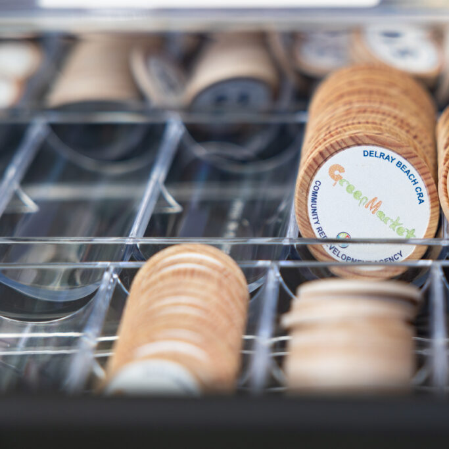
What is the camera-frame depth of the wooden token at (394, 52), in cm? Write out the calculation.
Edge pixels: (354, 35), (441, 68)
True size across the line of sight ≈ 2.8 cm
Size in pixels = √((441 − 354)² + (68 − 35)²) = 93 px
Focal length ≈ 1870 px
Depth = focal length × true size / size in pixels = 1870 × 2.8 / 93 = 56.3 cm
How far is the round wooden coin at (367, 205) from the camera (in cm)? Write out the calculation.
Edge pixels: (367, 132), (367, 277)
True size across the line of sight ≈ 3.9 cm
Size in pixels = 277 − 132 = 145 px
Depth = focal length × true size / size in pixels = 1870 × 3.9 / 145 = 50.3 cm
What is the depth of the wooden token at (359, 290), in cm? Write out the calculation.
Edge pixels: (299, 287), (421, 292)
True size across the line of sight ≈ 3.0 cm
Size in pixels = √((421 − 299)² + (292 − 287)²) = 122 px
Depth = focal length × true size / size in pixels = 1870 × 3.0 / 122 = 46.0 cm
